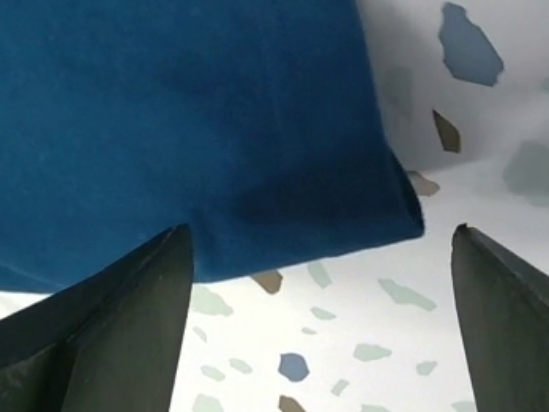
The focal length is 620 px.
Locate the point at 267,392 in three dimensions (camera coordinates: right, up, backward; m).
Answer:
(-0.002, -0.072, -0.247)

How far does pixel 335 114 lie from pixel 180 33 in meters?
0.045

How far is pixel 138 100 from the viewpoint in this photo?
174 mm

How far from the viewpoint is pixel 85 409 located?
0.292ft

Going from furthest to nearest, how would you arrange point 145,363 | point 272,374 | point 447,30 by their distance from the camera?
point 272,374, point 447,30, point 145,363

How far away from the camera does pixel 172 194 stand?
185 mm

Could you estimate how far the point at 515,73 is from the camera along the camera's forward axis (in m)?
0.138

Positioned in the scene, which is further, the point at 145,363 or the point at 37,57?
the point at 37,57

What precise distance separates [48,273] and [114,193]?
4.9 centimetres

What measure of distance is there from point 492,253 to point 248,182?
75 mm

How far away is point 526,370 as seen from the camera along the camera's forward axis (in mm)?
94

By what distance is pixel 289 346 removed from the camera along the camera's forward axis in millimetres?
226

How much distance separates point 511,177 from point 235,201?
2.97 inches

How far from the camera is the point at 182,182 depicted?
0.182m

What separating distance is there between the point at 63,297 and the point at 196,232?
0.084 metres

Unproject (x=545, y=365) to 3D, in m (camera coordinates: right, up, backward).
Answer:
(0.038, -0.023, -0.086)

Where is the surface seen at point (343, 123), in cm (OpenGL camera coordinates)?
(1.7, 2.1, -15.5)

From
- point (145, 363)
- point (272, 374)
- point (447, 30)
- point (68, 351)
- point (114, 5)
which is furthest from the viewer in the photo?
point (272, 374)

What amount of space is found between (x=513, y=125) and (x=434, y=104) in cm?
2.0

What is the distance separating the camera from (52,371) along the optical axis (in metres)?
0.079

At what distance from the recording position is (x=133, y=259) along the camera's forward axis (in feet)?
0.404

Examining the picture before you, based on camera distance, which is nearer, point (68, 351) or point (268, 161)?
point (68, 351)

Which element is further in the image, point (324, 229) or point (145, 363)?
point (324, 229)
